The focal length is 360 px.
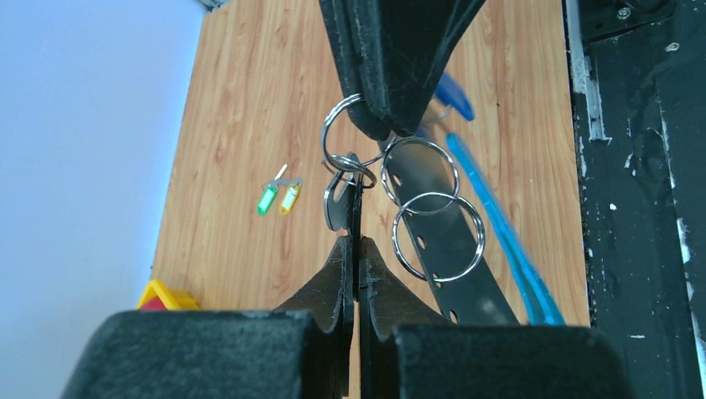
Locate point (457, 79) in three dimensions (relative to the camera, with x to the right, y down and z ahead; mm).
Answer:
(116, -147, 425)

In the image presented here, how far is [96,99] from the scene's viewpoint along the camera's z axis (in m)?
0.645

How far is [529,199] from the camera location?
1.146ft

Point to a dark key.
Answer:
(337, 204)

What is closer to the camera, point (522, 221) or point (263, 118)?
point (522, 221)

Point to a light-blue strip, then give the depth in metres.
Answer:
(504,239), 0.351 metres

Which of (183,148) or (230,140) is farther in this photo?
(183,148)

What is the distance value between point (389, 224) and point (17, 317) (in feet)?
1.915

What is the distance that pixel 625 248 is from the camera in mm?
297

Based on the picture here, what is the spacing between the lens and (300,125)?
553 millimetres

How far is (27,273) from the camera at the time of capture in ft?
1.811

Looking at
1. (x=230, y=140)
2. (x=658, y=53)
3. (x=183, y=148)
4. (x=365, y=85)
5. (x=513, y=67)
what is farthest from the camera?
(x=183, y=148)

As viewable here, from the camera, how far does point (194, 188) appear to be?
66.8cm

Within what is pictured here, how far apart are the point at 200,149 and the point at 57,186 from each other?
0.232 metres

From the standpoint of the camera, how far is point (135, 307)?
0.675 meters

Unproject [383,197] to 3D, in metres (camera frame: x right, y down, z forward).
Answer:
(0.029, -0.007, 0.439)

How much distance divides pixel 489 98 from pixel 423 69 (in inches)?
13.59

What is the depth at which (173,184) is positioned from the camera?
2.341 ft

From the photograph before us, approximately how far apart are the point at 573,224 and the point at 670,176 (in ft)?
0.263
